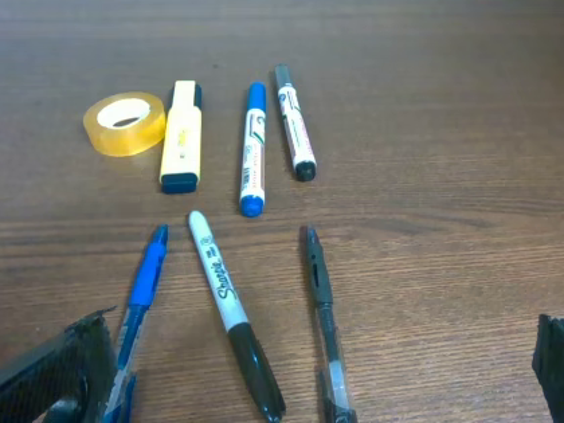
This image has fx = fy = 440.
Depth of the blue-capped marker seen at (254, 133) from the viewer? I'd estimate 32.6 centimeters.
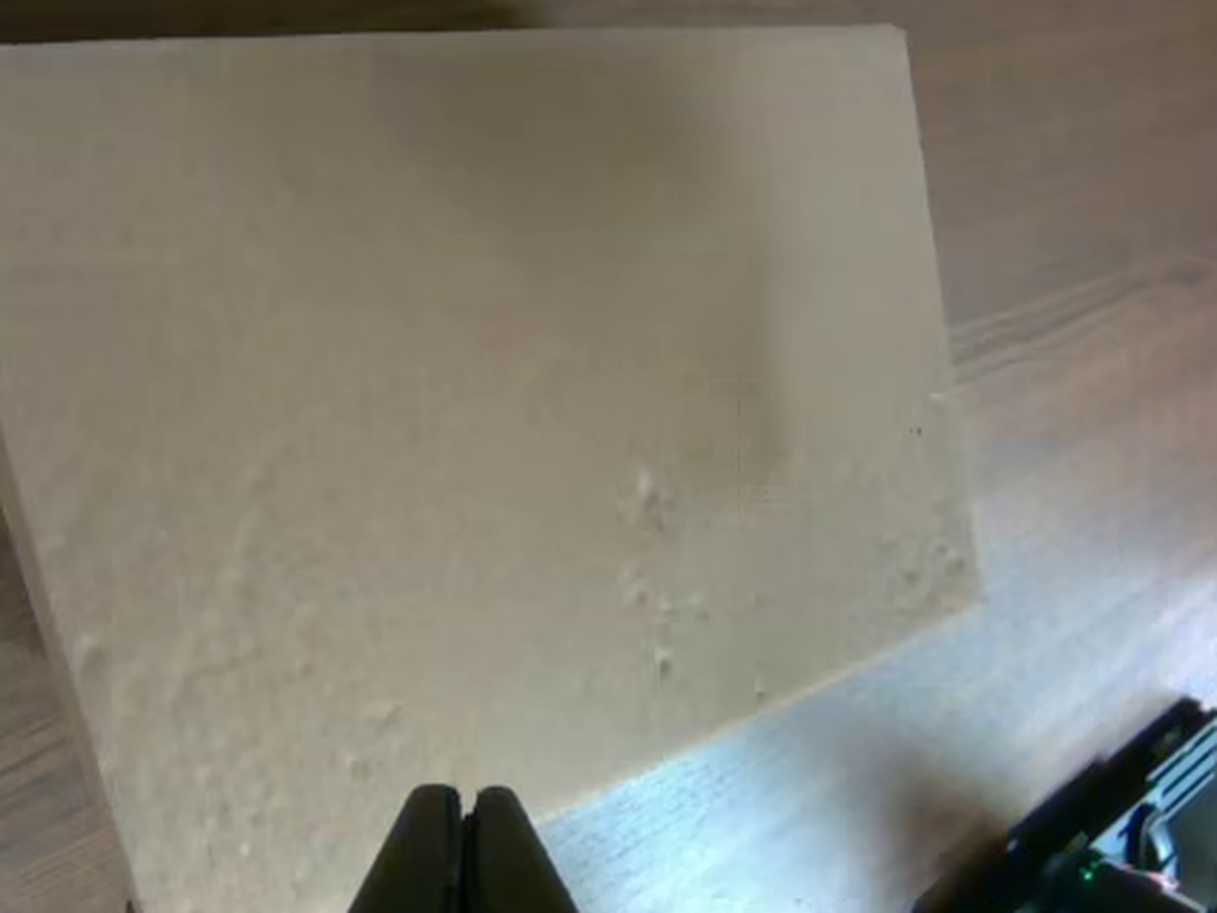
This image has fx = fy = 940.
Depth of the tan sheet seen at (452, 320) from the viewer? I'd estimate 15.9 centimeters.
